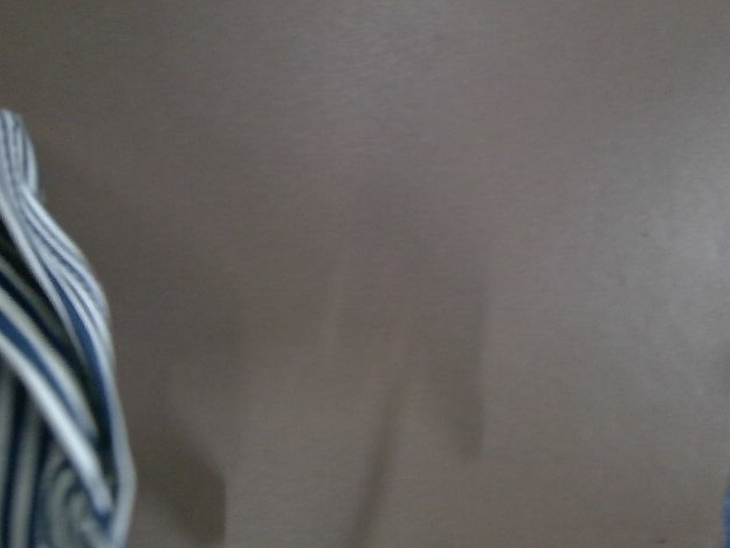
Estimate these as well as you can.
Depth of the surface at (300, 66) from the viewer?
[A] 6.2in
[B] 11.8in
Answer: A
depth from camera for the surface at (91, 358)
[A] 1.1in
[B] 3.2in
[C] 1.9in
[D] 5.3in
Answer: D
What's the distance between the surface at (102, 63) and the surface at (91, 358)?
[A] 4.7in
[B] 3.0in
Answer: B
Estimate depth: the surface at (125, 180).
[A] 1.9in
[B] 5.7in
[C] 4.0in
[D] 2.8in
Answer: B
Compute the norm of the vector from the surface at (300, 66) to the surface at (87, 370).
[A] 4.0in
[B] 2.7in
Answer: A
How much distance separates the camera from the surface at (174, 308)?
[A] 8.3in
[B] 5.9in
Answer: B
